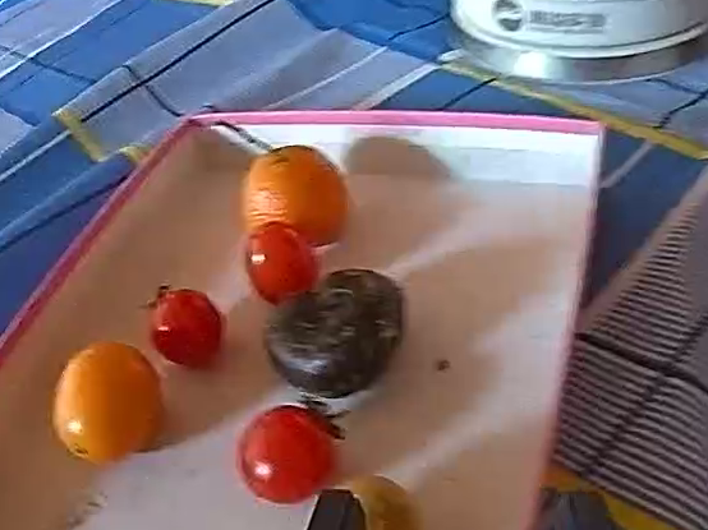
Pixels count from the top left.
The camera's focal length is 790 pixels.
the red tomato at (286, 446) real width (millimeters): 27
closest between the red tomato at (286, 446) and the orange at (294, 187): red tomato
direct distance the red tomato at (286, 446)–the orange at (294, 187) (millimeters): 111
